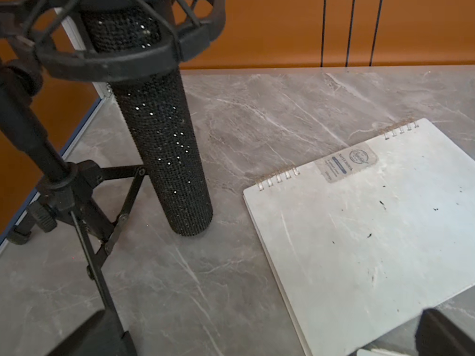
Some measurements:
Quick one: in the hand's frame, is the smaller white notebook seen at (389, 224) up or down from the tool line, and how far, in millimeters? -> down: 85
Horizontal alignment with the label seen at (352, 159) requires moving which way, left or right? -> right
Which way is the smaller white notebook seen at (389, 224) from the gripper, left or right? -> right
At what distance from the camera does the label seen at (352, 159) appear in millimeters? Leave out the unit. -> 321
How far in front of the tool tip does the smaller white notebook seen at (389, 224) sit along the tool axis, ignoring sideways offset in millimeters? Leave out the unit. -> 147
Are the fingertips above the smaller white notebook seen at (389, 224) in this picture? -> no
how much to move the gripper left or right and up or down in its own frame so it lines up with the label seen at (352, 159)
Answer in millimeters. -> right: 85; down: 66
